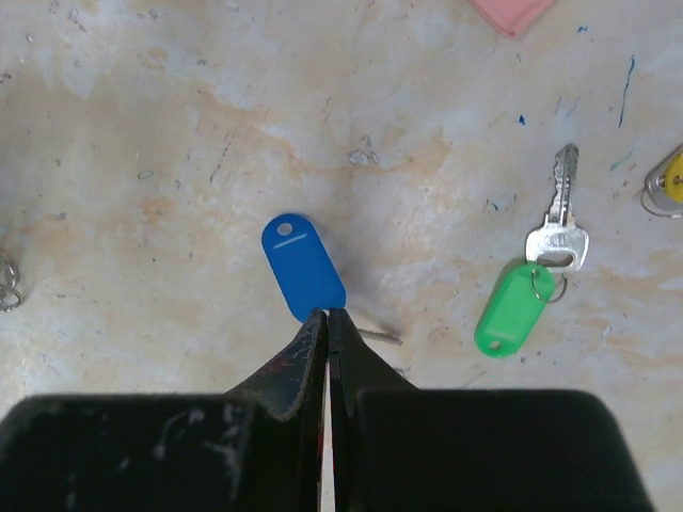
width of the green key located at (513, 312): 2.3 centimetres
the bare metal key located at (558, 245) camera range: 17.5 centimetres
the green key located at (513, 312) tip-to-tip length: 4.8 centimetres
